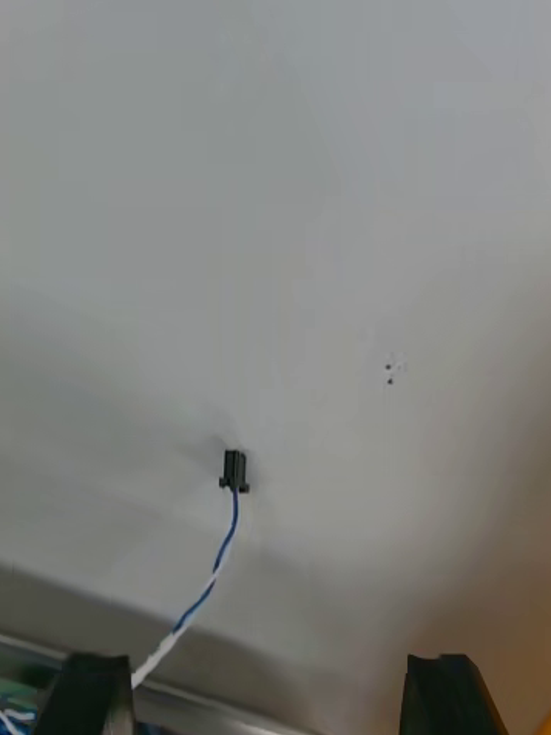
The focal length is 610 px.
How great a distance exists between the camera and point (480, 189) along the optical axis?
148mm

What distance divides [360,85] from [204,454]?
0.328 feet

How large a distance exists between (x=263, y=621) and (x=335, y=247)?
0.370ft

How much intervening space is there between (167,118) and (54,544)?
0.119 meters

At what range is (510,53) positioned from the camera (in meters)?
0.139

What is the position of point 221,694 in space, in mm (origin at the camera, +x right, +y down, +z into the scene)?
(-17, 104, 191)

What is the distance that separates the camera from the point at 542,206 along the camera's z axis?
14.9 cm

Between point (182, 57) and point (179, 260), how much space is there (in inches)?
1.79

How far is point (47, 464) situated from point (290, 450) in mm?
67

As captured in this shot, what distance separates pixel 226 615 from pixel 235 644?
1.1 centimetres

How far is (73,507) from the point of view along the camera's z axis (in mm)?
170

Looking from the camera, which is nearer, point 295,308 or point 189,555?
point 295,308

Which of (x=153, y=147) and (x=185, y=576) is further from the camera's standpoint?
(x=185, y=576)

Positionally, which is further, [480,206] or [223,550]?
[223,550]

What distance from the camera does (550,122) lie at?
144 mm

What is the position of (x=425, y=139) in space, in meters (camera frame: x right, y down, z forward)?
(0.035, -0.054, 0.144)

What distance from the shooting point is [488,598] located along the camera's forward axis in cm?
18.3

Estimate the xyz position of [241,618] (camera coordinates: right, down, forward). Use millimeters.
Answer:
(-10, 76, 182)

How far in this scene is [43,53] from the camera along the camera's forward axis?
0.136 m

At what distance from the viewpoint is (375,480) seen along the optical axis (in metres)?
0.170

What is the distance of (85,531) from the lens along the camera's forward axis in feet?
0.565
